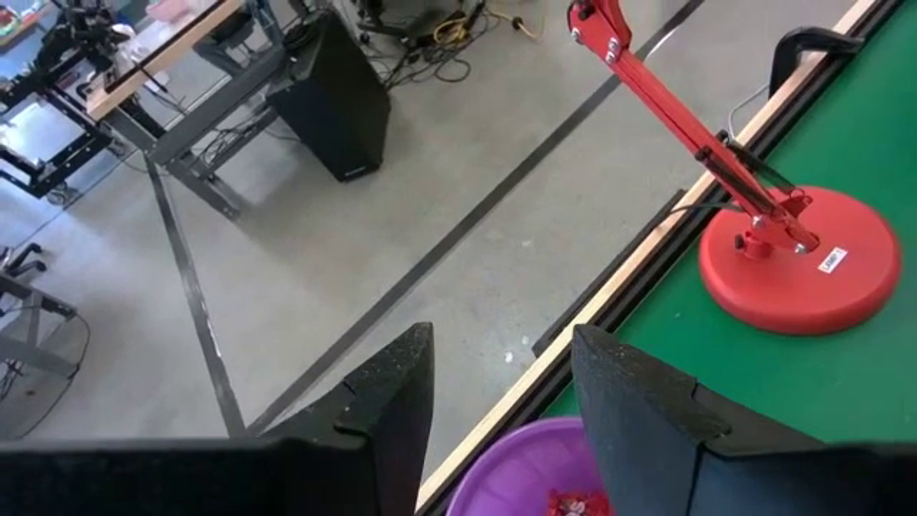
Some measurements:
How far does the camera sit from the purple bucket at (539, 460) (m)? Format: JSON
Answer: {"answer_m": 0.316}
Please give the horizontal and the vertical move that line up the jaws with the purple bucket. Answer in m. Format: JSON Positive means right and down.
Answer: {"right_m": 0.042, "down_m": 0.180}
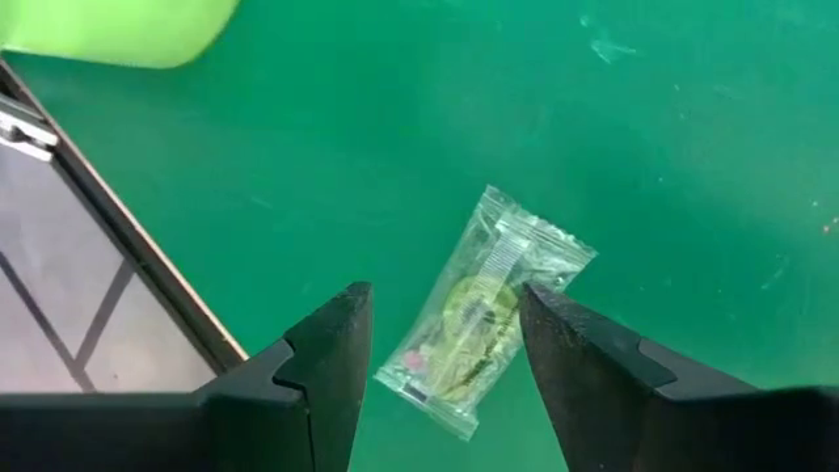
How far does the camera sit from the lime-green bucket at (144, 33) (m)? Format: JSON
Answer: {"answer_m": 0.160}
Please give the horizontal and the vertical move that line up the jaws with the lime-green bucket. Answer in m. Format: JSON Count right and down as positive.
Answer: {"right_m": -0.114, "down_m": -0.071}
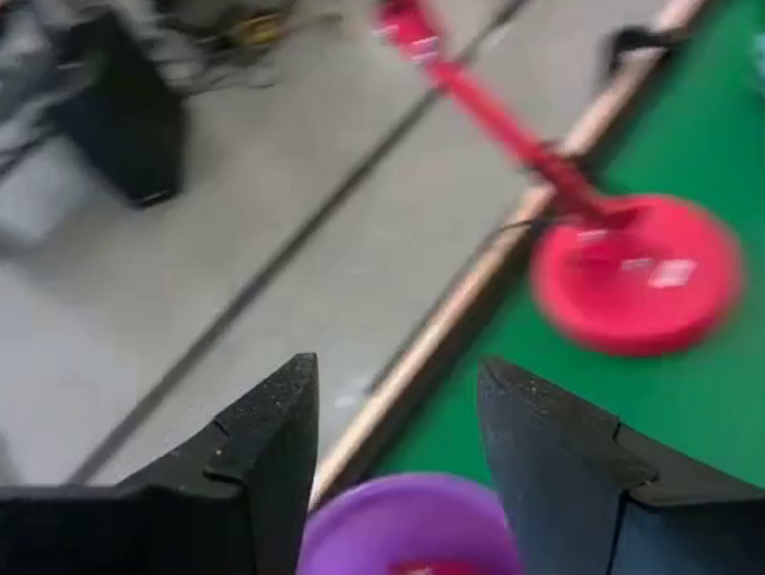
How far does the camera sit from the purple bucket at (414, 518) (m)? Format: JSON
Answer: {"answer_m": 0.310}
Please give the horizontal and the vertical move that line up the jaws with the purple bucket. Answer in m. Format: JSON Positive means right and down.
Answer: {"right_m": 0.026, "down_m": 0.179}
